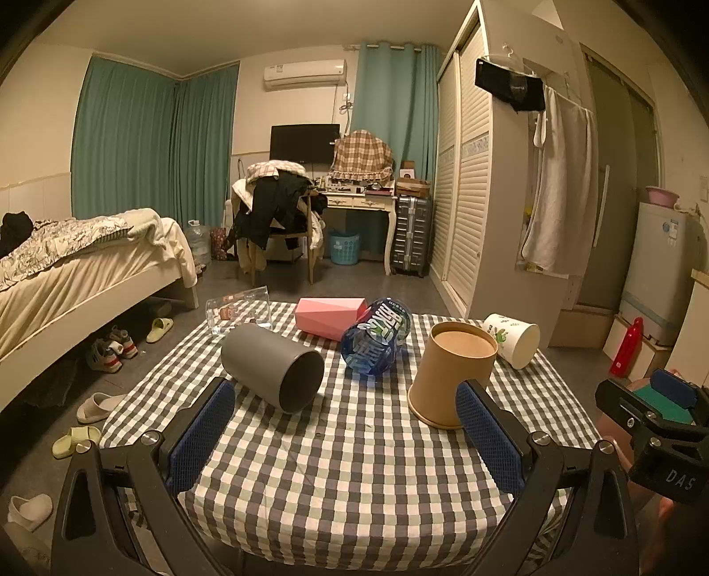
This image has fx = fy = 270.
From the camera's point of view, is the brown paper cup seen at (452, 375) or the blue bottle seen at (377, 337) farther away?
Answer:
blue bottle
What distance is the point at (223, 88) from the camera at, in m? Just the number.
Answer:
2.283
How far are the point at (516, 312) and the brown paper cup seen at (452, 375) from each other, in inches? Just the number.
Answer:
51.7
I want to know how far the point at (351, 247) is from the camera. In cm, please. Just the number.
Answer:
256.3
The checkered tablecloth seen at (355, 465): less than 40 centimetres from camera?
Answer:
yes
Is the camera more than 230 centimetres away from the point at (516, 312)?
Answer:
no
